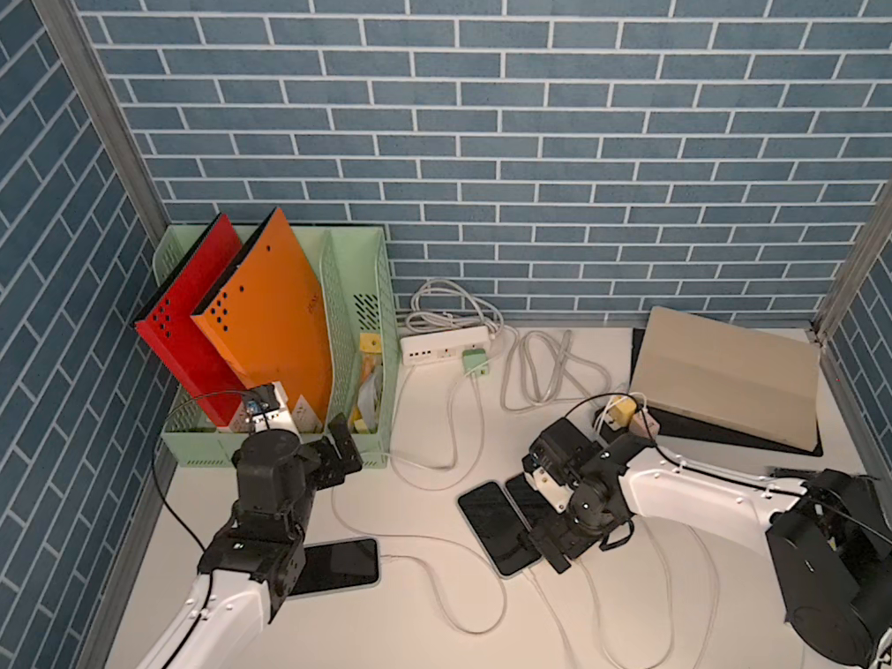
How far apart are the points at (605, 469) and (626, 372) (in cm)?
51.6
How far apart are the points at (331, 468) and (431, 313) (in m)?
0.513
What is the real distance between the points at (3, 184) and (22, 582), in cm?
46.8
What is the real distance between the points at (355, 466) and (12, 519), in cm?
40.1
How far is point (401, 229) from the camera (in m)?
1.107
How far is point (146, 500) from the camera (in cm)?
105.2
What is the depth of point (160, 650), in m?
0.496
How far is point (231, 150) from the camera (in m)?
0.998
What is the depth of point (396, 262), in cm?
116.5
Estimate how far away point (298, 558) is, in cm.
64.2
